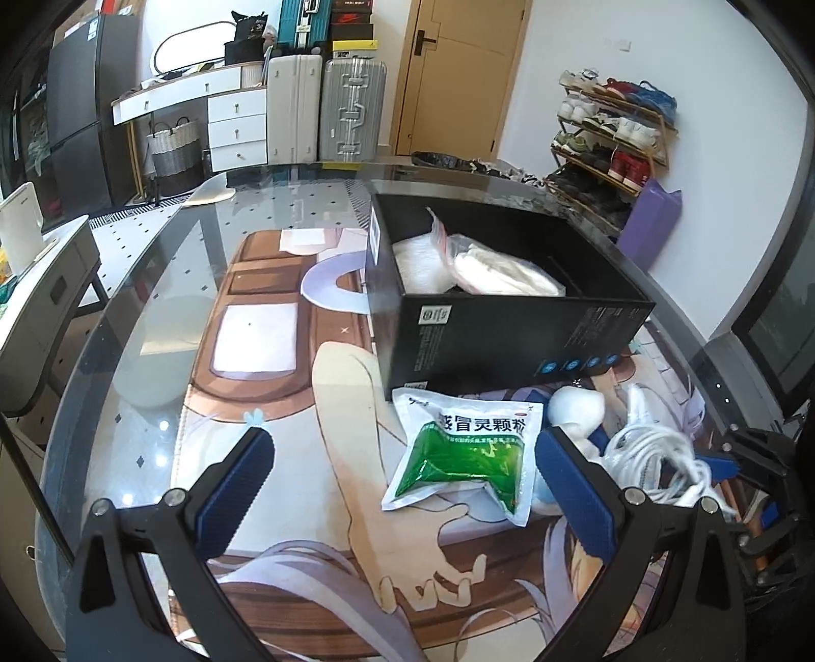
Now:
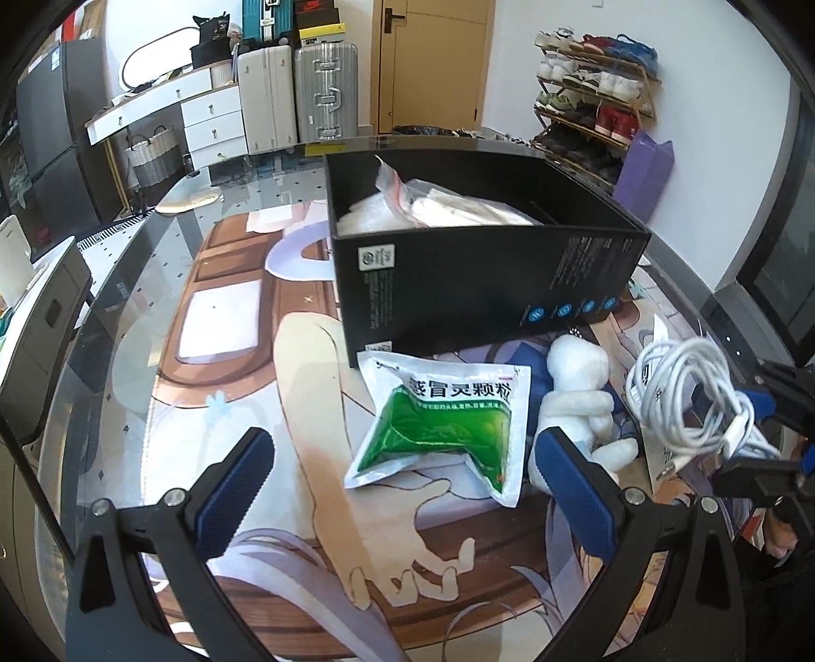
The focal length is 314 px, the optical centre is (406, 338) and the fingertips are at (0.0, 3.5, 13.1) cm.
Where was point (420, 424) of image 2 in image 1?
[449, 457]
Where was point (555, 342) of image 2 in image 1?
[561, 391]
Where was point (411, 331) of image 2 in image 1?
[445, 374]
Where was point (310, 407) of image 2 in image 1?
[347, 433]
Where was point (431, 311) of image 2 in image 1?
[466, 360]
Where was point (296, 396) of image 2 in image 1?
[334, 422]
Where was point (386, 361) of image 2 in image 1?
[417, 397]
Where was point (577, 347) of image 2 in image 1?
[580, 398]
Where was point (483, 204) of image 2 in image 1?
[513, 262]
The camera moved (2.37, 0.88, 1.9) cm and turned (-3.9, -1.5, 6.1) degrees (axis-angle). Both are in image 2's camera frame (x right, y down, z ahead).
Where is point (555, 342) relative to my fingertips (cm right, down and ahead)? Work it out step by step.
Match in image 1: (561, 391)
Lens distortion: too large to triangulate
Depth ≈ 15.5 cm
Right of the camera ≈ 8.0 cm
Down from the camera ≈ 0.2 cm
From the fingertips = (right, down, depth) - fingertips = (8.0, 0.2, 15.5) - (0.0, 3.5, 13.1) = (8.0, -3.3, 2.4) cm
Between the fingers? no
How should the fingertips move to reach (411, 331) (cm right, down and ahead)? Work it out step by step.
Match in image 1: (445, 374)
Lens distortion: small
With the camera's turn undone = (445, 374) rotated by (3.9, 1.5, -6.1) degrees = (456, 348)
Parallax in x = 456 - 411 = 45 px
Pixels from centre = 456 - 406 = 50 px
Depth = (focal length * move right - pixels from centre * move ahead) / parallax = (314 * 2.37 - 50 * 1.9) / 45 = (744.18 - 95) / 45 = 649.18 / 45 = 14.4 cm
Right of the camera = (x - centre x) * depth / focal length = (411 - 406) * 14.4 / 314 = 0.2 cm
Down from the camera = (y - centre y) * depth / focal length = (331 - 338) * 14.4 / 314 = -0.3 cm
From the fingertips = (right, down, depth) - fingertips = (0.2, -0.3, 14.4) - (0.0, 3.5, 13.1) = (0.2, -3.8, 1.3) cm
Between the fingers? no
